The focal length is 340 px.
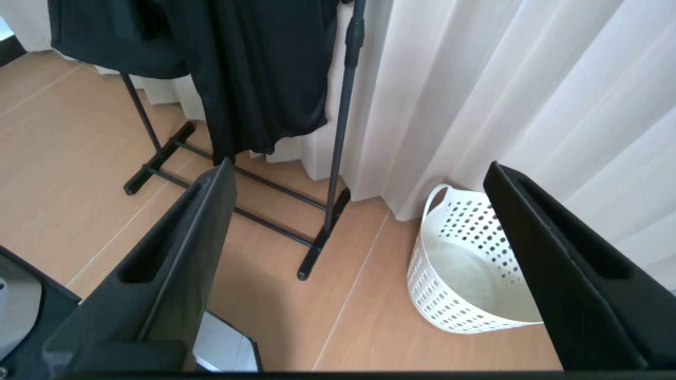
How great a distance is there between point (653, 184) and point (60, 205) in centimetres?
170.3

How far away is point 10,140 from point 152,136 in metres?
0.583

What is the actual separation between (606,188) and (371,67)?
0.625m

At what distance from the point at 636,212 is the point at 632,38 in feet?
1.381

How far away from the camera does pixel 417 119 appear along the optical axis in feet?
3.222

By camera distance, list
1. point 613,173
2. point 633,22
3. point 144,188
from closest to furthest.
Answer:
1. point 633,22
2. point 613,173
3. point 144,188

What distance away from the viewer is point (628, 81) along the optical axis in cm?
60.1

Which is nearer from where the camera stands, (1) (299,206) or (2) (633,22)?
(2) (633,22)

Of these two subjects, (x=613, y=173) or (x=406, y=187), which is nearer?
(x=613, y=173)

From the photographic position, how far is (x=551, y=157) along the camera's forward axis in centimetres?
80.7

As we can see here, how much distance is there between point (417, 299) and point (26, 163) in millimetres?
1503

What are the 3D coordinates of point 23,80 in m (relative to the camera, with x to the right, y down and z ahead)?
(-1.389, -0.495, 1.474)

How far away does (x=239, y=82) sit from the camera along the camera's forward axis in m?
0.792

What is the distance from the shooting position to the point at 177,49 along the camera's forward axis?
27.55 inches

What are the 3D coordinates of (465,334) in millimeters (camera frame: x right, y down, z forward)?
(426, 472, 1119)

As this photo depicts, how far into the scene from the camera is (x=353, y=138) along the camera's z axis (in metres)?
1.131

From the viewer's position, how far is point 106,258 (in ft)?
3.598

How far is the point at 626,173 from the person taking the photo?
28.14 inches

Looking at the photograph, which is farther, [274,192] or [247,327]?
[274,192]

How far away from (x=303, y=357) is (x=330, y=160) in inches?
26.52

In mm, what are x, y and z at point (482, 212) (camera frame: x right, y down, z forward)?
(463, 66, 1078)

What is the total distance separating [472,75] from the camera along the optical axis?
74.3 centimetres

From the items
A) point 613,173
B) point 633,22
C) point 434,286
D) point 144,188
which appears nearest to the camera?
point 633,22
